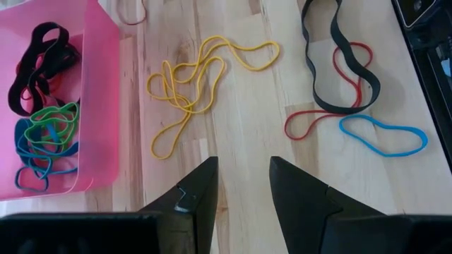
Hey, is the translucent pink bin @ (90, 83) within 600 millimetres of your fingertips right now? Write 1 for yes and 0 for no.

1

